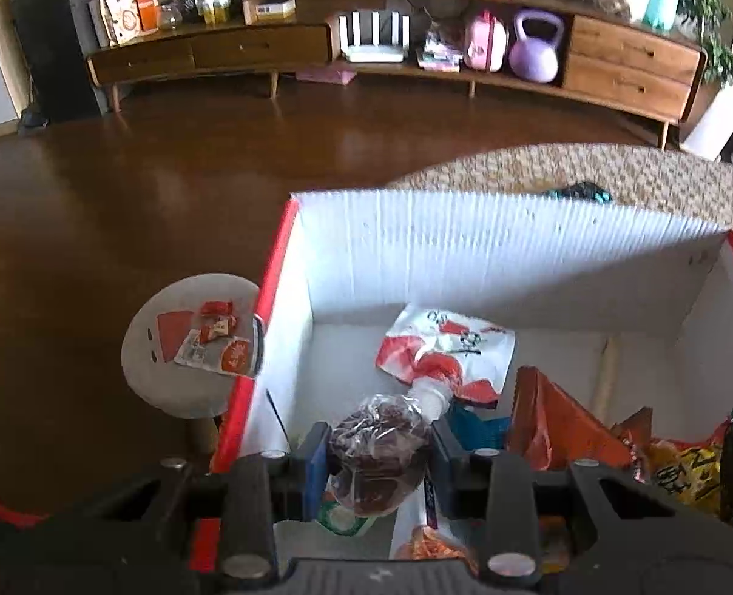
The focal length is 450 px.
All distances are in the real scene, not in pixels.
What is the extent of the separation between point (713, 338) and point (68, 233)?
5.368 ft

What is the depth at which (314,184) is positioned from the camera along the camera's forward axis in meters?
1.337

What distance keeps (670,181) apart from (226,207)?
1.155m

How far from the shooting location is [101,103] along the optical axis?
1.810 m

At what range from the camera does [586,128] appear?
1525mm

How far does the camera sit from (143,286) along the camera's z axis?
43.55 inches

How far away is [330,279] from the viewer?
28.6 cm

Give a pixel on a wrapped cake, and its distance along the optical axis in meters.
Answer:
(378,463), 0.128 meters

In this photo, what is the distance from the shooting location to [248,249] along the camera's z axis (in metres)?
1.170

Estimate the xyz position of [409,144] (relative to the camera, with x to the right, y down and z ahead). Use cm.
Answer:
(14.2, -51.2, 145.9)

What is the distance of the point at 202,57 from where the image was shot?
5.202 ft

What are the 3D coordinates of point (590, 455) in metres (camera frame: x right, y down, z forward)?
(0.090, 0.063, 0.160)

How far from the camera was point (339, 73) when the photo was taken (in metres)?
1.745

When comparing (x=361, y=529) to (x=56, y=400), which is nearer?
(x=361, y=529)

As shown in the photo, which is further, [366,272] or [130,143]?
[130,143]

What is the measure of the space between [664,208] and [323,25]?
143.8cm

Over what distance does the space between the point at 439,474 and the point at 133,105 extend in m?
2.351

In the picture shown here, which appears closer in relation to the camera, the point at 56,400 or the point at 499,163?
the point at 499,163
